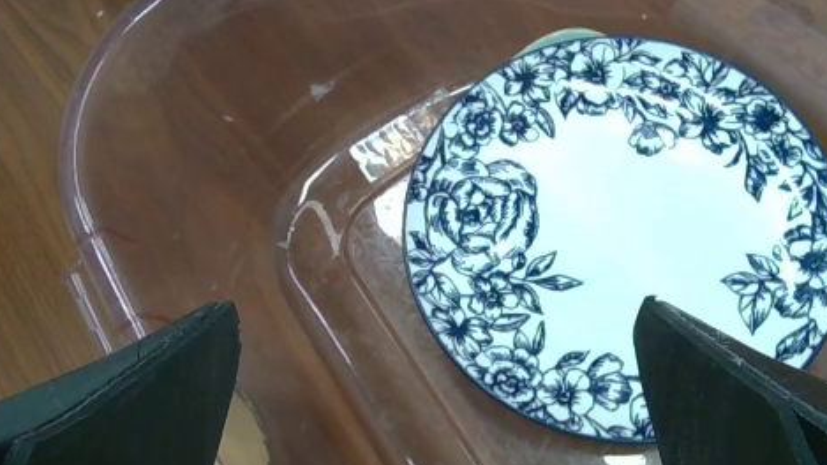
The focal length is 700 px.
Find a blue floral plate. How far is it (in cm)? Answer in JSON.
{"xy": [616, 169], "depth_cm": 37.1}
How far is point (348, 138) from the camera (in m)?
0.445
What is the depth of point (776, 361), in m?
0.104
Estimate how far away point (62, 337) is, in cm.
43.0
